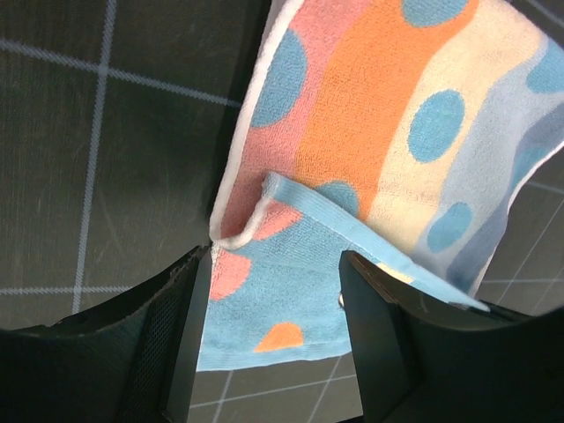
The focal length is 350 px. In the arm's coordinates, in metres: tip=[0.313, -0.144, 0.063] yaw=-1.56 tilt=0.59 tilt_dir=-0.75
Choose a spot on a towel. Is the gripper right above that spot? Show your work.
Towel: at (400, 119)
Spot straight below the gripper: (252, 228)
Error right in the image ≈ 0.101 m
Error up in the image ≈ 0.042 m
Image right, in the arm's axes = (cos(yaw), sin(yaw)) = (cos(-1.56), sin(-1.56)) = (0.011, -1.000)
Image up, in the arm's axes = (-sin(yaw), cos(yaw)) = (1.000, 0.011)
Move = error right · image right + error up · image up = 0.101 · (0.011, -1.000) + 0.042 · (1.000, 0.011) = (0.043, -0.101) m
New position = tip + move = (0.313, -0.144) + (0.043, -0.101) = (0.356, -0.245) m
Length of the move = √(0.043² + (-0.101)²) = 0.110 m
Lined up (within 0.02 m)? 0.110 ≥ 0.02, so no
